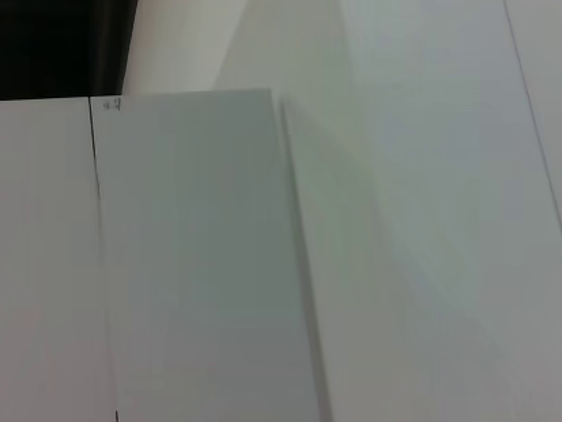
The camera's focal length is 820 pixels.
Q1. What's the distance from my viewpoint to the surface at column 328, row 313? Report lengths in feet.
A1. 5 ft

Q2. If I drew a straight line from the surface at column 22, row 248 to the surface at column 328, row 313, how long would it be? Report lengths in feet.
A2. 2 ft

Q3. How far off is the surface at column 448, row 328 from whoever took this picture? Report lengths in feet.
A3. 3 ft

